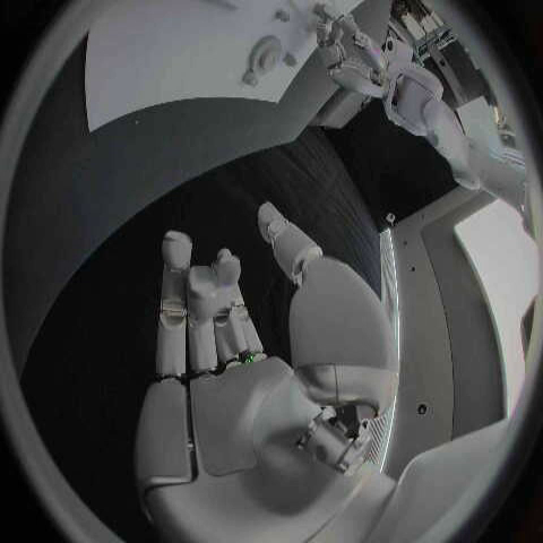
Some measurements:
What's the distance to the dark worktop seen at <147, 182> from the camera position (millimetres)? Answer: Approx. 200mm.
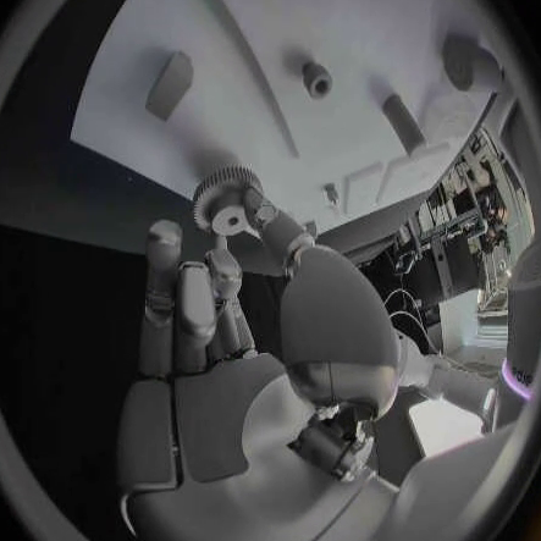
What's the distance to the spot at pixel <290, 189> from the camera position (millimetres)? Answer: Approx. 186mm.
